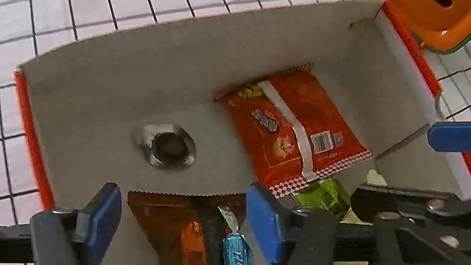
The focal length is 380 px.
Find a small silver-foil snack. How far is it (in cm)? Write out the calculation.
Position in the image: (168, 146)
Edges: (139, 147), (195, 145)
Span in the image = sqrt((195 - 139)**2 + (147 - 145)**2) = 56 px
Actual span ~ 4.3 cm
Depth = focal length * actual span / span in the image = 380 * 4.3 / 56 = 29.2 cm
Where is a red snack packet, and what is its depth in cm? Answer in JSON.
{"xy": [291, 133], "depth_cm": 27.2}
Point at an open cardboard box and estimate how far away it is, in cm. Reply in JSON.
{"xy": [189, 61], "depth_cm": 25.9}
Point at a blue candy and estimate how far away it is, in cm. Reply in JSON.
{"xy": [237, 264], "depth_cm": 20.3}
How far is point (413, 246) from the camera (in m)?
0.077
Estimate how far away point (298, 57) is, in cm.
30.8
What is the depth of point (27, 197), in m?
0.263
